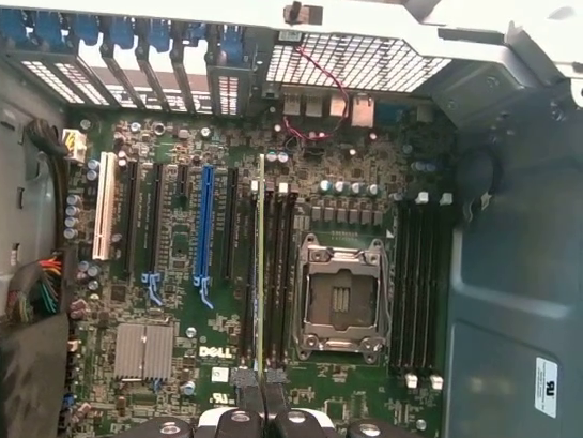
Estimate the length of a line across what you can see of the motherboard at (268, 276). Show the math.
True size ≈ 30.6 cm
Opposite edges: (77, 280), (446, 274)
Size in the image = √((446 − 77)² + (280 − 274)²) = 369 px
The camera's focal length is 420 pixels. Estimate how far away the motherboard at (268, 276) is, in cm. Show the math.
Distance = focal length × true size ÷ size in the image = 420 × 30.6 ÷ 369 = 34.8 cm
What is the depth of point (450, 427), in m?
0.335
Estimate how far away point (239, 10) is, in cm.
20.3
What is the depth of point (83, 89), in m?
0.302
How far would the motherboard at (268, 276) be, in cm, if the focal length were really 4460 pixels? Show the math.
Distance = focal length × true size ÷ size in the image = 4460 × 30.6 ÷ 369 = 369.9 cm
